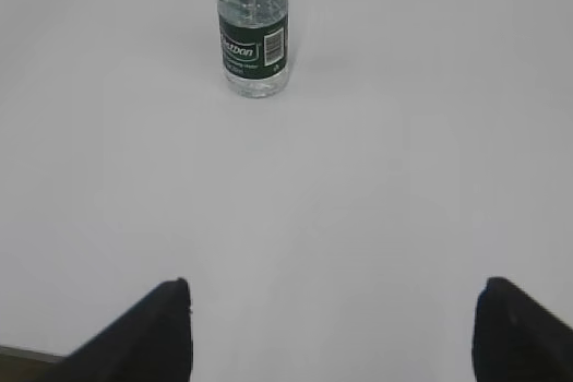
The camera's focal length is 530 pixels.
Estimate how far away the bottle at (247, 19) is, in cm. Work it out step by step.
Actual size ≈ 5.7 cm
Opposite edges: (219, 21), (288, 18)
Size in the image = sqrt((288 - 219)^2 + (21 - 18)^2) = 69 px
Depth = focal length * actual size / size in the image = 530 * 5.7 / 69 = 43.8 cm
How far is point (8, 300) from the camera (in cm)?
35.6
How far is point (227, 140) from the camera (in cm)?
45.7
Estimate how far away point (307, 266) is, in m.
0.387
